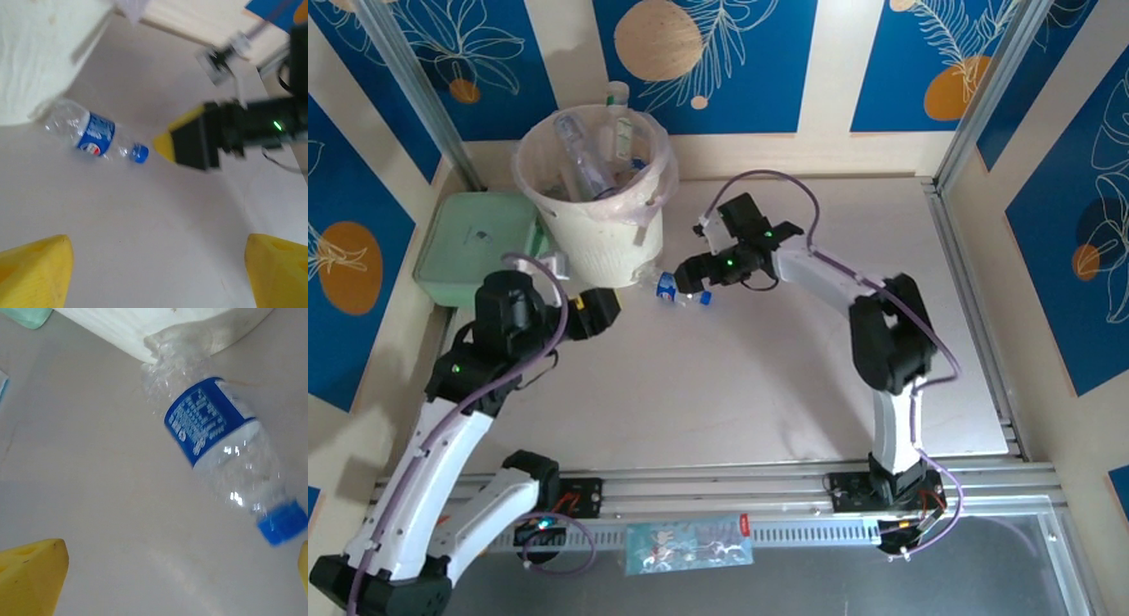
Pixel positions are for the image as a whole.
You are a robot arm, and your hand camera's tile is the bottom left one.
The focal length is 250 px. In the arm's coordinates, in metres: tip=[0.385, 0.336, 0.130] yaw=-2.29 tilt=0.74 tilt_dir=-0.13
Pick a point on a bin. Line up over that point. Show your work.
Bin: at (187, 331)
Where the gripper would land: (248, 523)
Gap right in the picture ≈ -0.032 m
Gap up in the picture ≈ 0.143 m
Picture right, in the arm's axes = (cos(yaw), sin(yaw)) = (cos(-2.29), sin(-2.29)) = (-0.659, -0.752)
Picture up, in the arm's axes = (-sin(yaw), cos(yaw)) = (0.752, -0.659)
Move = gap right × picture right + gap up × picture up = -0.032 × (-0.659, -0.752) + 0.143 × (0.752, -0.659) = (0.129, -0.070) m
Target = tip + move = (0.385, 0.336) + (0.129, -0.070) = (0.514, 0.266) m
Distance to move = √(0.129² + (-0.070)²) = 0.147 m
Lined up before moving (within 0.02 m)? 0.147 ≥ 0.02, so no
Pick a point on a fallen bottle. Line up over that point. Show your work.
Fallen bottle: at (223, 445)
Where the gripper would land: (248, 523)
Gap right in the picture ≈ -0.003 m
Gap up in the picture ≈ 0.052 m
Picture right, in the arm's axes = (cos(yaw), sin(yaw)) = (cos(-2.29), sin(-2.29)) = (-0.659, -0.752)
Picture up, in the arm's axes = (-sin(yaw), cos(yaw)) = (0.752, -0.659)
Move = gap right × picture right + gap up × picture up = -0.003 × (-0.659, -0.752) + 0.052 × (0.752, -0.659) = (0.041, -0.032) m
Target = tip + move = (0.385, 0.336) + (0.041, -0.032) = (0.426, 0.304) m
Distance to move = √(0.041² + (-0.032)²) = 0.052 m
Lined up before moving (within 0.02 m)? 0.052 ≥ 0.02, so no
